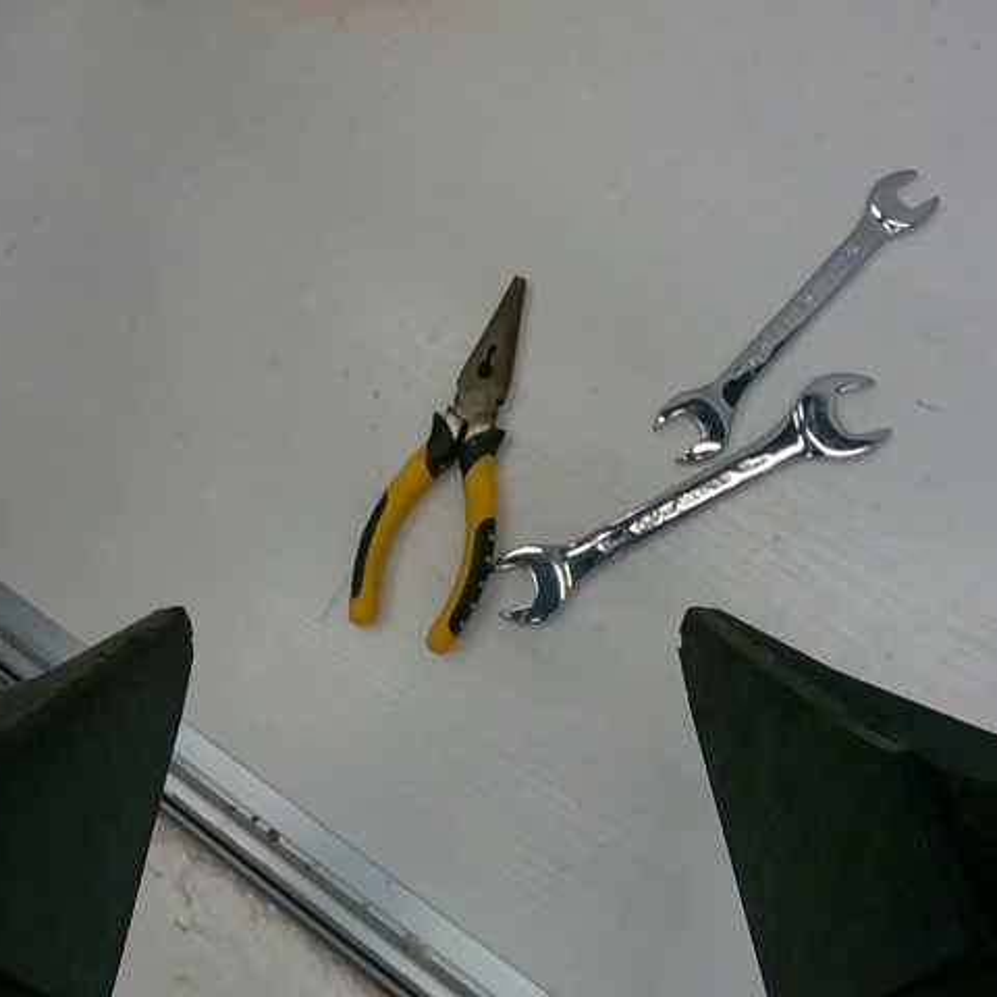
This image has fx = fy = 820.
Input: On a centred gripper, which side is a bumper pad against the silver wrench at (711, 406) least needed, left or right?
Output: left
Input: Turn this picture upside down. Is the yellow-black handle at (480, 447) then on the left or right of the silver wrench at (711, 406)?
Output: right
